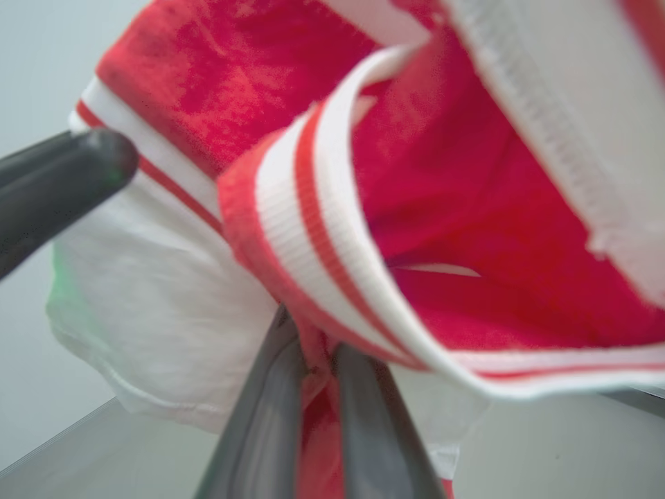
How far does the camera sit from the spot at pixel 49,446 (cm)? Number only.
64.2
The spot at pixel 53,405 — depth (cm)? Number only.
58.4
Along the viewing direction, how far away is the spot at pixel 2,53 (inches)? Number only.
16.4
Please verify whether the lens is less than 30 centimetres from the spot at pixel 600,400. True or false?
false
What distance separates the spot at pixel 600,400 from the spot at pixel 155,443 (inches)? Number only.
35.4
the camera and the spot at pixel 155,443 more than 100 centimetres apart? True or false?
false
